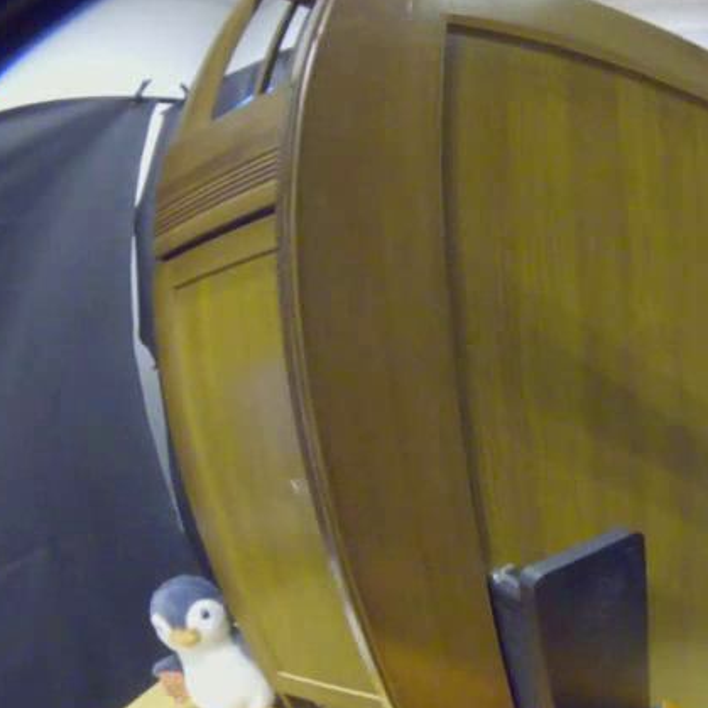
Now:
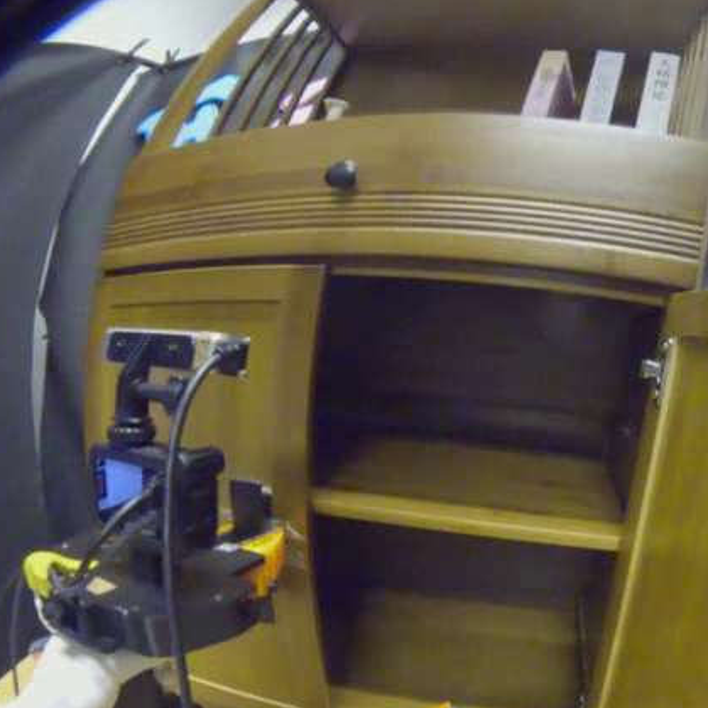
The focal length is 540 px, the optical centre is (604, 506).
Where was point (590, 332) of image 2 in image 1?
out of view
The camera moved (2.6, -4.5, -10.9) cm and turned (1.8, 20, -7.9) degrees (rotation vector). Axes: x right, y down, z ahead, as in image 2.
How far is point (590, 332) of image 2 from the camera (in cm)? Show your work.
In image 1: out of view, so can't triangulate
Depth by eye: about 71.6 cm
